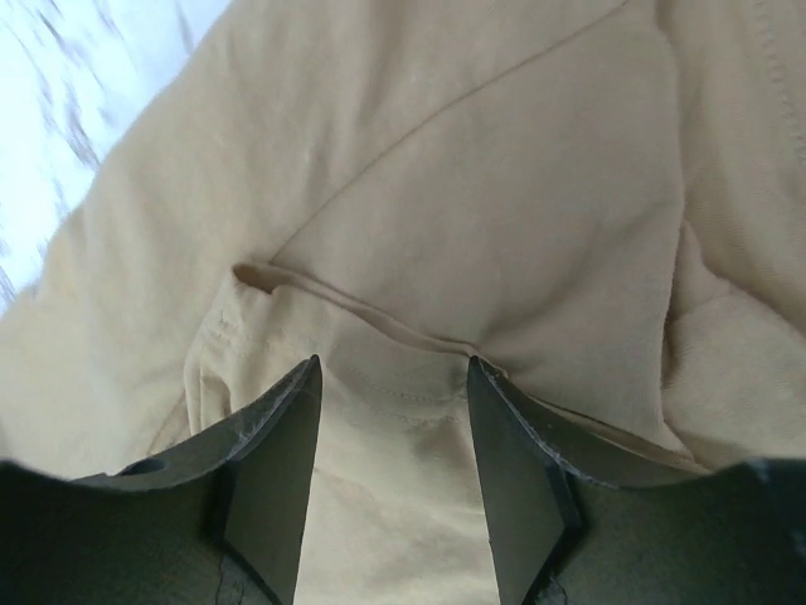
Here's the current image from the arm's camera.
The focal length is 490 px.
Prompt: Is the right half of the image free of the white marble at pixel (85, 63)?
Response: Yes

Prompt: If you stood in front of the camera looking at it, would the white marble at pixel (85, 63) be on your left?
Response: No

